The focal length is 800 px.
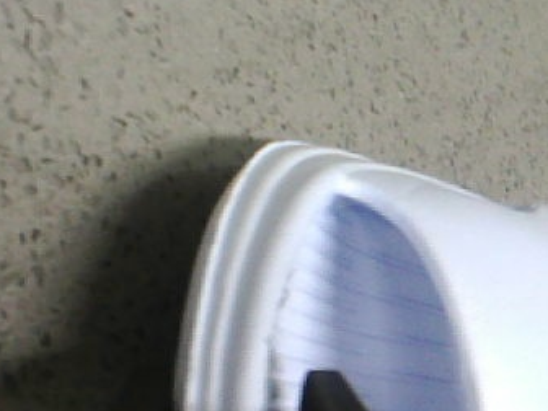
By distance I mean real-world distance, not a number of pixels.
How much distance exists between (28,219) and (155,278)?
0.090 ft

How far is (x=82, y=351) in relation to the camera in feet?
0.431

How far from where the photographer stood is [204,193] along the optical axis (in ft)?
0.525

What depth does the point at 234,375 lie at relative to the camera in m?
0.105

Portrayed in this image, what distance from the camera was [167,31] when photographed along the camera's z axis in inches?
6.32

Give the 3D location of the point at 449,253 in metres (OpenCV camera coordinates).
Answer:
(0.030, 0.008, 0.138)

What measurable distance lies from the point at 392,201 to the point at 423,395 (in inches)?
1.32

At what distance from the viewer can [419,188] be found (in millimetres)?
154

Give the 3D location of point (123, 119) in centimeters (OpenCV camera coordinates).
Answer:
(-2.8, -1.6, 14.7)

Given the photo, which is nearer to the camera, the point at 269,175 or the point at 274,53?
the point at 269,175

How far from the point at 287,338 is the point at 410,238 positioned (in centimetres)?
2.9

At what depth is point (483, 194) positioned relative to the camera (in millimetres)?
253

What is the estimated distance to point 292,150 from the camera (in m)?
0.147

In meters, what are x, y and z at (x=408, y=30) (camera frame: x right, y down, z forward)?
(0.039, -0.051, 0.236)

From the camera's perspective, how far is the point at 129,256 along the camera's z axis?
0.467 feet

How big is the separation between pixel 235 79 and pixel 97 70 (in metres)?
0.038

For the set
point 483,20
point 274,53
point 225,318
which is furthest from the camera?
point 483,20

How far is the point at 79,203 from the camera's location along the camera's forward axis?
136 mm

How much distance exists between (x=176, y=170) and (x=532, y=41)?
200mm

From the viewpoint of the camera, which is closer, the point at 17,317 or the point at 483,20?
the point at 17,317

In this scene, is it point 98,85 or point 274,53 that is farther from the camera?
point 274,53

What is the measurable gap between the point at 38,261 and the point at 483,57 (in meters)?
0.190

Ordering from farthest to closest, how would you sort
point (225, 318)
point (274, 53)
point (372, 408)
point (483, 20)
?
1. point (483, 20)
2. point (274, 53)
3. point (372, 408)
4. point (225, 318)
